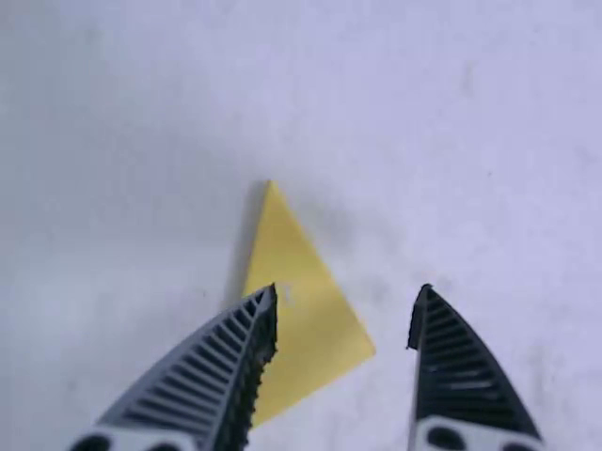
Question: How far is pixel (102, 363) to pixel (167, 36)?
a: 0.123 metres
b: 0.229 metres
c: 0.066 metres
d: 0.426 metres
Answer: a

Question: What's the z-distance of pixel (356, 16) from the camera?
a: 0.149 metres
b: 0.088 metres
Answer: a

Question: Depth estimate for pixel (167, 36), please.
a: 0.266 metres
b: 0.480 metres
c: 0.147 metres
Answer: c

Question: Give the 3D distance separating pixel (326, 66) and pixel (126, 141).
a: 0.022 metres
b: 0.075 metres
c: 0.034 metres
d: 0.050 metres
Answer: b

Question: the depth at pixel (326, 66)?
a: 0.083 metres
b: 0.025 metres
c: 0.045 metres
d: 0.151 metres
Answer: d

Question: How far is pixel (356, 16) to pixel (92, 373)?
a: 0.501 metres
b: 0.164 metres
c: 0.287 metres
Answer: b

